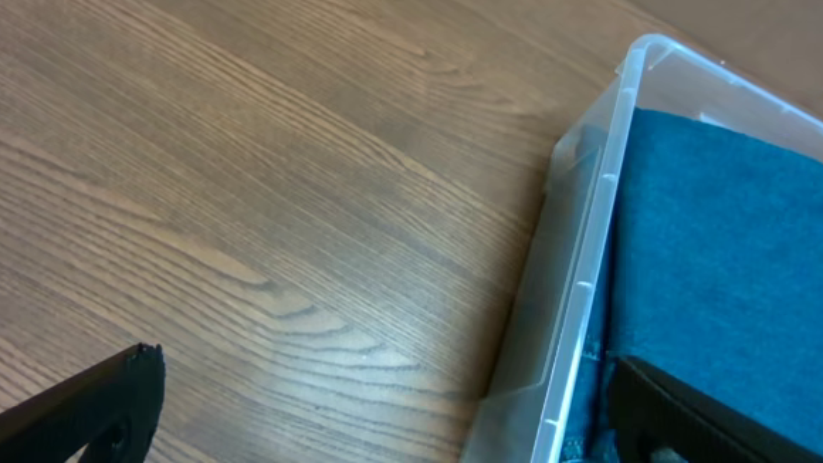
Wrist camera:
Prompt: The blue cloth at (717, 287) within 51 cm of the fingers' ends?
Response: Yes.

